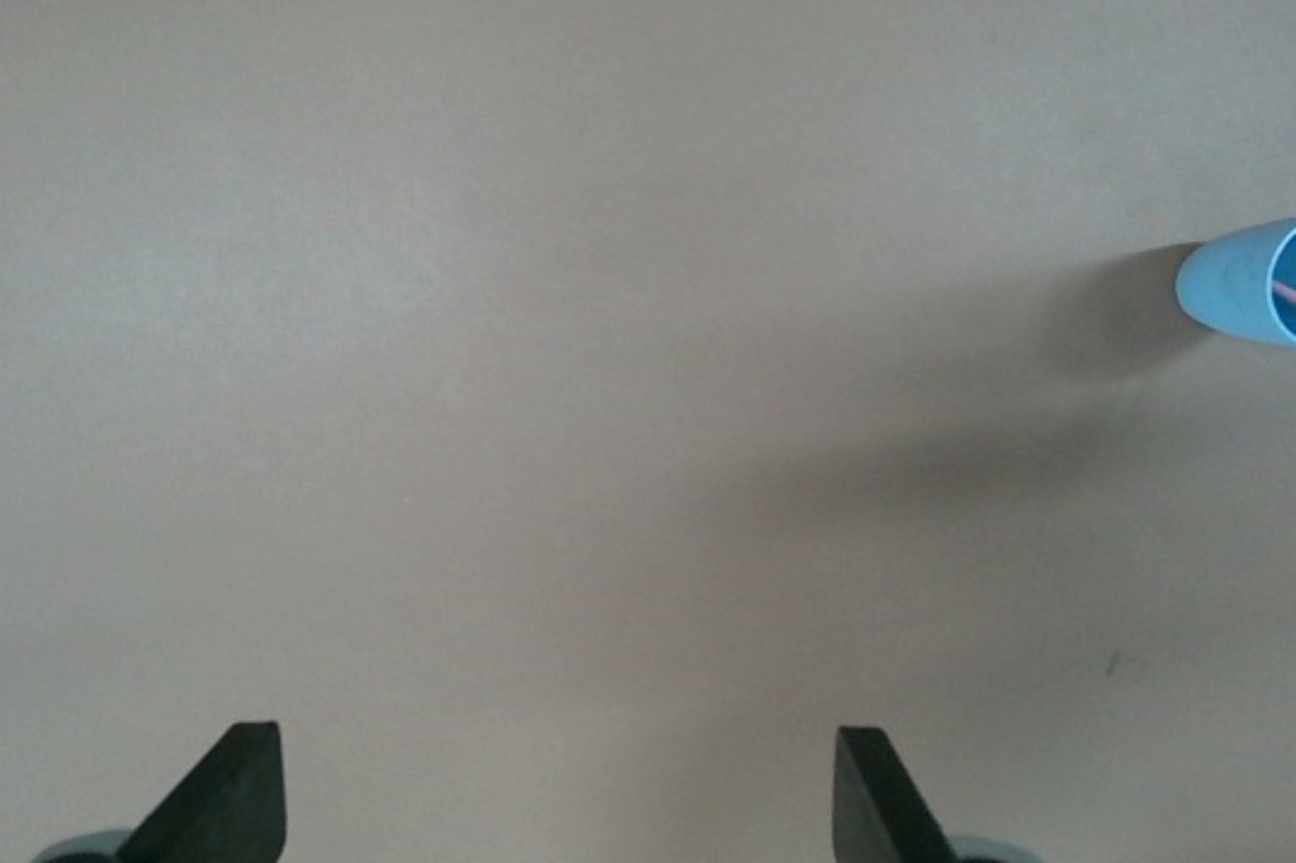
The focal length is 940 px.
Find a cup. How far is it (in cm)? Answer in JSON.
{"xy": [1251, 286], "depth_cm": 51.6}
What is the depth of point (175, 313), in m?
0.595
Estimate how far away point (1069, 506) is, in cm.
62.5
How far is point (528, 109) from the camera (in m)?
0.581
